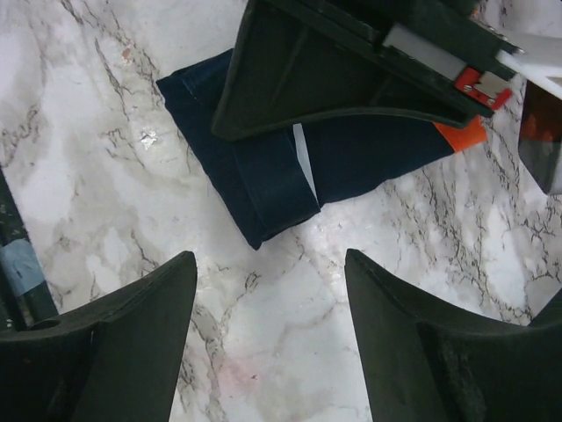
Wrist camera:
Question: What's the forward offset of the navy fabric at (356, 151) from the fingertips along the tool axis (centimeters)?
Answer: Roughly 7.0 centimeters.

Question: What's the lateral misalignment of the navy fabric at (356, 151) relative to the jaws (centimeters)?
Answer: I'd say 4.8 centimeters to the right.

